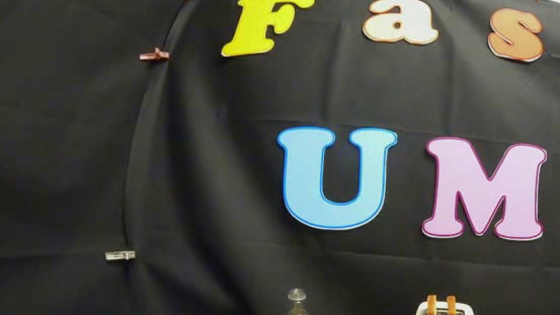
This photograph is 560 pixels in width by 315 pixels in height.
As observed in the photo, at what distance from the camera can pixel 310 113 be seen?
0.941 m

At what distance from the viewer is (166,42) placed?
3.650ft

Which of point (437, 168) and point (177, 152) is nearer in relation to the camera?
point (437, 168)

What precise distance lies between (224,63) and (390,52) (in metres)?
0.540

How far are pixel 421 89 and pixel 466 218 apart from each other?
1.426 ft

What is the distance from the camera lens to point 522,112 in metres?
0.731

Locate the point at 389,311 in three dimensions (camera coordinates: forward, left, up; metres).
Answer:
(0.719, -0.268, -0.457)

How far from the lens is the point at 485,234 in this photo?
0.697 metres

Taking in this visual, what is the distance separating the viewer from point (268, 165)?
0.938 m

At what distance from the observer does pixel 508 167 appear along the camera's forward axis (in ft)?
2.358

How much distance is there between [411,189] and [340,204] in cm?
19.5

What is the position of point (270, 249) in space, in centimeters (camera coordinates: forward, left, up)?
(86.2, 3.3, -28.2)

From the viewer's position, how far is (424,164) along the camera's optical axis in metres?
0.800

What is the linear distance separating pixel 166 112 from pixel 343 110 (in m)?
0.601

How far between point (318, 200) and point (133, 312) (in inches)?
28.72

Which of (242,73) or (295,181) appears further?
(242,73)

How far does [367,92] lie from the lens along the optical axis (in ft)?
2.949

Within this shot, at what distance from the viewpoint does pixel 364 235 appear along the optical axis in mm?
799

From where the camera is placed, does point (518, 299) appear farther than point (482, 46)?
No

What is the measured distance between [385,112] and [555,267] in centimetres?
71.3

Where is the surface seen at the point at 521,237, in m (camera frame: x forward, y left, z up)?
(0.660, -0.635, -0.226)
